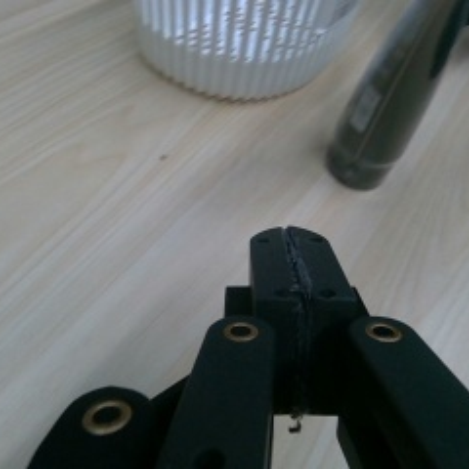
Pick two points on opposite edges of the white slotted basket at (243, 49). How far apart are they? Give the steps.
Physical span ≈ 11.8 cm
Opposite edges: (141, 49), (337, 49)
Span in the image = 337 − 141 = 196 px
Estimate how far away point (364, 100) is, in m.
0.207
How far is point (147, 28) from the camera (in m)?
0.236
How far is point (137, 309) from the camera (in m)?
0.181
